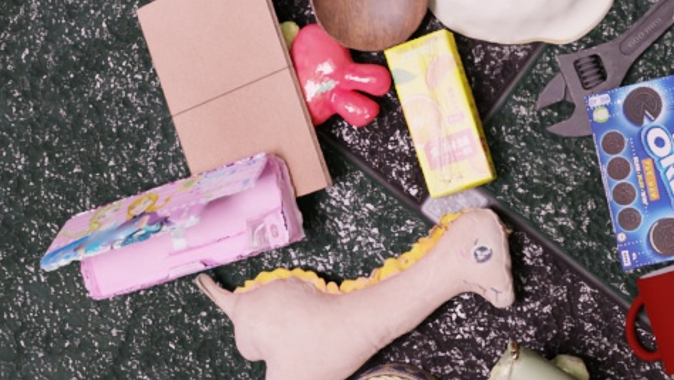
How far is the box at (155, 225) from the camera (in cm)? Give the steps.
Edge pixels: (44, 269), (294, 187)
Physical size: about 23.2 cm
Size in the image = sqrt((294 - 44)^2 + (269 - 187)^2) = 263 px
Focal length: about 1300 px
Distance from the camera = focal length * physical size / size in the image = 1300 * 23.2 / 263 = 114.7 cm
